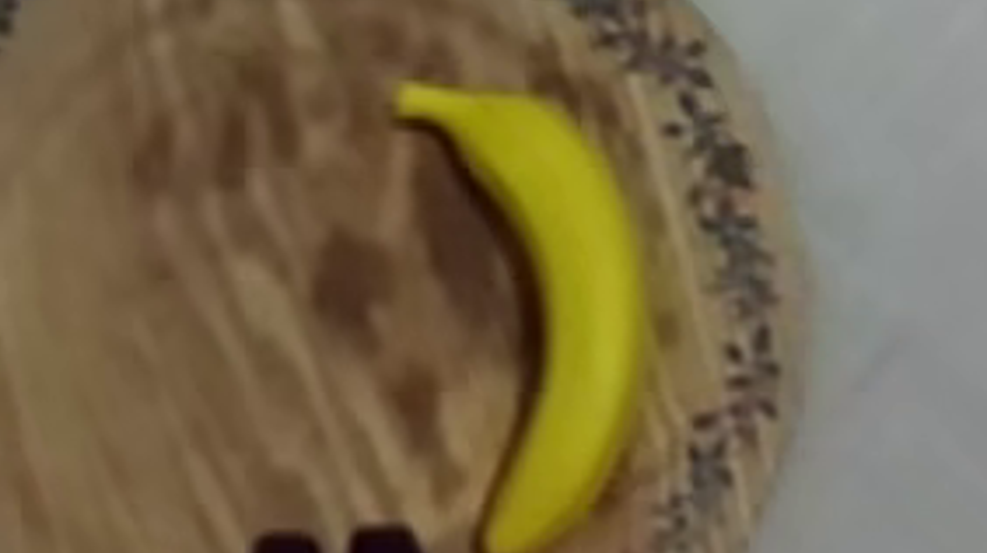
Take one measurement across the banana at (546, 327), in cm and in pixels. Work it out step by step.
Physical size: about 14.2 cm
Edges: (502, 94), (583, 520)
Size in the image = sqrt((583 - 502)^2 + (520 - 94)^2) = 434 px
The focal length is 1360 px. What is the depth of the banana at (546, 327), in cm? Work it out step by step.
Depth = focal length * physical size / size in the image = 1360 * 14.2 / 434 = 44.5 cm
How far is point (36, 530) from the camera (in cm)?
43.3
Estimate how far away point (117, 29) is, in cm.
48.3
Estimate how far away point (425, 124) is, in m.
0.46
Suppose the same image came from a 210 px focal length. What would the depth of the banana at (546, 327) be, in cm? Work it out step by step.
Depth = focal length * physical size / size in the image = 210 * 14.2 / 434 = 6.9 cm
